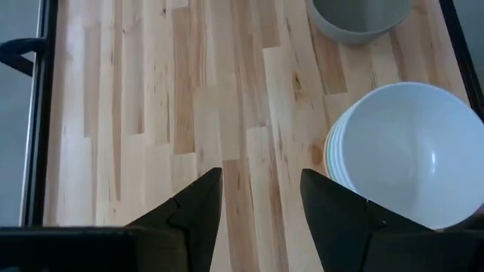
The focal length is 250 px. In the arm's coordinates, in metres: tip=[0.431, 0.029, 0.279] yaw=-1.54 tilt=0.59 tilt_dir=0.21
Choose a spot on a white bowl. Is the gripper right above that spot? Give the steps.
White bowl: at (412, 140)
Spot straight below the gripper: (273, 191)
Gap right in the image ≈ 0.181 m
Gap up in the image ≈ 0.060 m
Image right, in the arm's axes = (cos(yaw), sin(yaw)) = (cos(-1.54), sin(-1.54)) = (0.031, -1.000)
Image up, in the arm's axes = (-sin(yaw), cos(yaw)) = (1.000, 0.031)
Move = gap right × image right + gap up × image up = 0.181 × (0.031, -1.000) + 0.060 × (1.000, 0.031) = (0.066, -0.179) m
New position = tip + move = (0.431, 0.029) + (0.066, -0.179) = (0.497, -0.150) m
Distance to move = √(0.066² + (-0.179)²) = 0.191 m
Lined up (within 0.02 m)? 0.191 ≥ 0.02, so no
